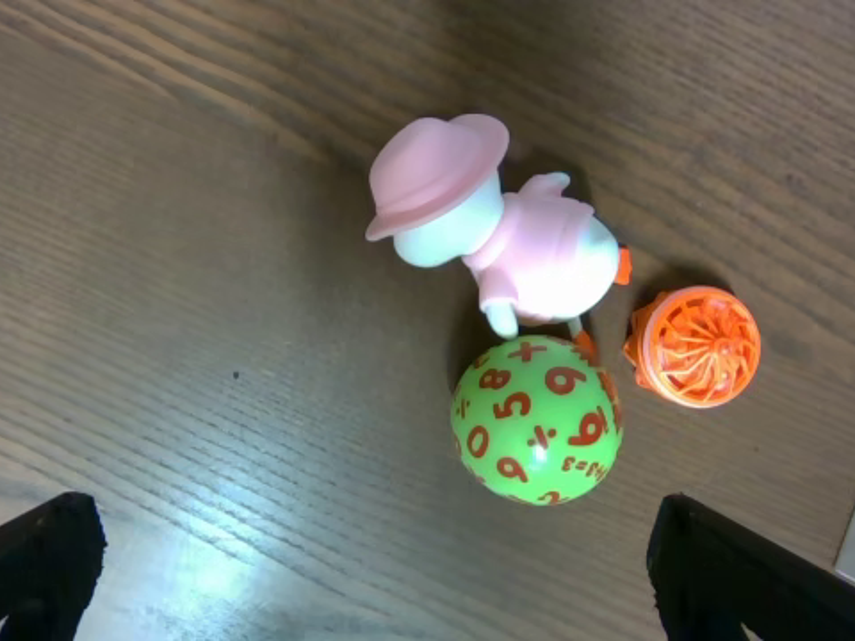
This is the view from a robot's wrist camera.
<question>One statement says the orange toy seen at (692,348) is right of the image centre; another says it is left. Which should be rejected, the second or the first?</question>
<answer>the second</answer>
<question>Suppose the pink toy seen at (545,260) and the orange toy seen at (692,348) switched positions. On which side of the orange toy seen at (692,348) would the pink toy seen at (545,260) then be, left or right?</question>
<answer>right</answer>
